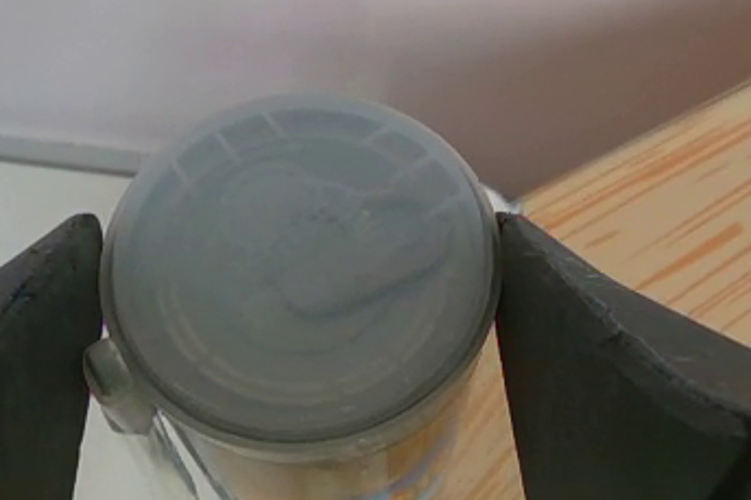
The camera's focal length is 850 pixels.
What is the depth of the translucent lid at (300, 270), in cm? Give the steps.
Physical span ≈ 6.1 cm
Edge pixels: (103, 270), (494, 270)
Apparent span = 494 − 103 = 391 px
Distance from the camera = focal length × physical span ÷ apparent span = 850 × 6.1 ÷ 391 = 13.3 cm
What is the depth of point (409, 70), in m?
0.623
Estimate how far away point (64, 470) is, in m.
0.118
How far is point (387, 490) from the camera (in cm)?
14.6
